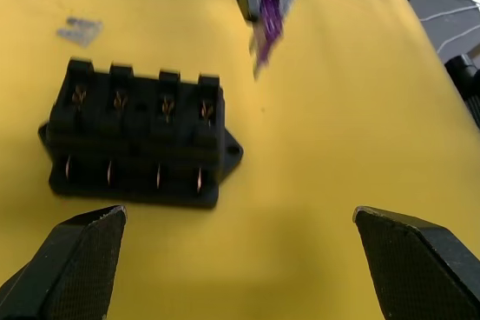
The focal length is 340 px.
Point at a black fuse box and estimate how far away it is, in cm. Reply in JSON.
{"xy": [128, 136], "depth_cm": 12.2}
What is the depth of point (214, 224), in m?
0.138
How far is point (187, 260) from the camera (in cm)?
12.8
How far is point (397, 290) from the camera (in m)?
0.080
